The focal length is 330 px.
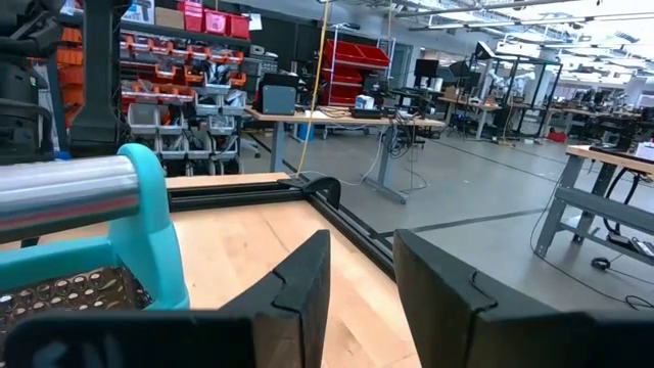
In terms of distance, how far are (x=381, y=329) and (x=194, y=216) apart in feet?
1.265

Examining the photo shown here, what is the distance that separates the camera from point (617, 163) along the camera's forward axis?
1914 millimetres

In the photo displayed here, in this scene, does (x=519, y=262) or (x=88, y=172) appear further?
(x=519, y=262)

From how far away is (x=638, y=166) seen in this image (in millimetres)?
1827

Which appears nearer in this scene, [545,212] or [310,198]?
[310,198]

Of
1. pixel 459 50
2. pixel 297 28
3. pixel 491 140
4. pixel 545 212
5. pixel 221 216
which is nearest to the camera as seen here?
pixel 221 216

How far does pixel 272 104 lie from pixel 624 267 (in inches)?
109.22

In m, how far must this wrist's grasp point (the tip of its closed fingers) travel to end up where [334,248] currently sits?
0.448

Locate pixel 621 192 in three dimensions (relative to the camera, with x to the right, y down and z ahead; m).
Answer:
(2.280, 0.056, 2.539)

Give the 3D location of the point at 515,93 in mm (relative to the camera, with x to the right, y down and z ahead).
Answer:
(3290, -1617, 5765)

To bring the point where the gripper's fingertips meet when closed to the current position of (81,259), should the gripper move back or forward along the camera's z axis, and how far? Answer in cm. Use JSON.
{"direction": "forward", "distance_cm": 5.1}

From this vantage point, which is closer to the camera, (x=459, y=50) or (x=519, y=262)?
(x=519, y=262)

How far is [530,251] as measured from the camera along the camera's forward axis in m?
2.446

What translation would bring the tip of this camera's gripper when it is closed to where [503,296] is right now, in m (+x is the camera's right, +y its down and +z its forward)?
(0.022, 0.002, -0.047)

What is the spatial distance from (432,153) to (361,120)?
9.322ft

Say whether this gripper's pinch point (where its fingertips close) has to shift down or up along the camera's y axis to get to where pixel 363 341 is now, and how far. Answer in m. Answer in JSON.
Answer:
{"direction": "down", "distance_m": 0.156}

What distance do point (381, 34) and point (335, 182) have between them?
5.392 m

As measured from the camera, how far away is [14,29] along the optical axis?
1.046 ft

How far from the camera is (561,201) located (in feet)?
7.467

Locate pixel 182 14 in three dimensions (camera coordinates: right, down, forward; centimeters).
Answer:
(-83.5, -97.5, 187.1)

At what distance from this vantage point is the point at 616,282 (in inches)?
85.47

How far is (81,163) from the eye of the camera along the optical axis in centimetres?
12.2

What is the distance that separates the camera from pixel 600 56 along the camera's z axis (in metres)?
5.056

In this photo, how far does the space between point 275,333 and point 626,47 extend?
6.837 m

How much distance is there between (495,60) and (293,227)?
625.0 centimetres

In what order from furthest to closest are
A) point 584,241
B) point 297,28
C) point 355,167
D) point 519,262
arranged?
point 297,28 → point 355,167 → point 584,241 → point 519,262

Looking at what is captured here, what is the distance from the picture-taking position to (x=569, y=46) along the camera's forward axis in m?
5.209
